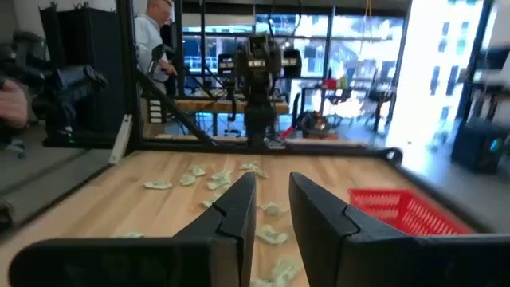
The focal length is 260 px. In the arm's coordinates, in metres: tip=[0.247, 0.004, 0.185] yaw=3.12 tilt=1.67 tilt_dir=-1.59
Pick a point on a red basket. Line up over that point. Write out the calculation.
Red basket: pixel (394, 206)
Spot straight below the gripper: below the image
Offset right in the image ~ 0.233 m
Offset up in the image ~ 0.301 m
Image right, in the arm's axes = (cos(yaw), sin(yaw)) = (cos(3.12), sin(3.12)) = (-1.000, 0.022)
Image up, in the arm's axes = (-sin(yaw), cos(yaw)) = (-0.022, -1.000)
Move = offset right * image right + offset up * image up = 0.233 * (-1.000, 0.022) + 0.301 * (-0.022, -1.000) = (-0.240, -0.296) m
New position = tip + move = (0.247, 0.004) + (-0.240, -0.296) = (0.007, -0.292) m
Length of the move = sqrt((-0.240)**2 + (-0.296)**2) = 0.381 m
Lined up before moving (within 0.02 m)? 0.381 >= 0.02, so no
